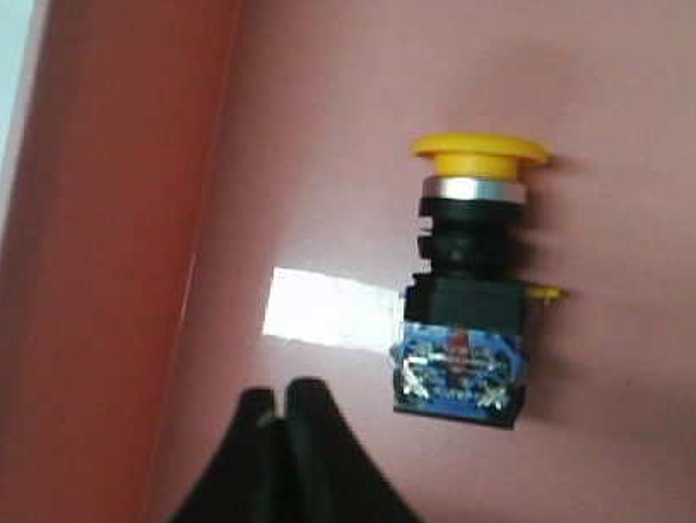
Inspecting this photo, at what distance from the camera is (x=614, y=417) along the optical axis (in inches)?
9.96

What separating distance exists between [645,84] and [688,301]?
0.211ft

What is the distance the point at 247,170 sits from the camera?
276 millimetres

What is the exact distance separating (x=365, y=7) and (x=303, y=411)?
0.648 ft

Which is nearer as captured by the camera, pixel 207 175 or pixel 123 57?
pixel 123 57

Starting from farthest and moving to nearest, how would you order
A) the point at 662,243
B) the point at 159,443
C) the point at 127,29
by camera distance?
the point at 159,443
the point at 662,243
the point at 127,29

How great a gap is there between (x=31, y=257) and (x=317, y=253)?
0.100 meters

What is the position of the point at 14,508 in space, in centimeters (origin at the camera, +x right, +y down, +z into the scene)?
(-8.3, 6.1, 20.7)

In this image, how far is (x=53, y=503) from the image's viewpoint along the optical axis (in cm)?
22.4

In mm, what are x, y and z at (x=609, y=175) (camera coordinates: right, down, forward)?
(77, -26, 257)

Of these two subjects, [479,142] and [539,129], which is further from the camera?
[539,129]

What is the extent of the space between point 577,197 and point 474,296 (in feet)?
0.165

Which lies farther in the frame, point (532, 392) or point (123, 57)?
point (532, 392)

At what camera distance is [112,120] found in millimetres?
217

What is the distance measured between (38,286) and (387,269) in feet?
0.364

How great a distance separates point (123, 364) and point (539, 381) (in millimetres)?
123

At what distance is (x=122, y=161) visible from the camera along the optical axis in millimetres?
226

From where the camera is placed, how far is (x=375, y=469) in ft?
0.301

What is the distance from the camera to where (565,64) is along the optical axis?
261 mm

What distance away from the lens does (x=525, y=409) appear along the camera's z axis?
25.8cm

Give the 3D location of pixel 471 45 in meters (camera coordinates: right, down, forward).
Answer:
(0.039, -0.068, 0.266)

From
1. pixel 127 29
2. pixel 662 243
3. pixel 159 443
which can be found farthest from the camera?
pixel 159 443

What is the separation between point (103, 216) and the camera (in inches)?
8.74
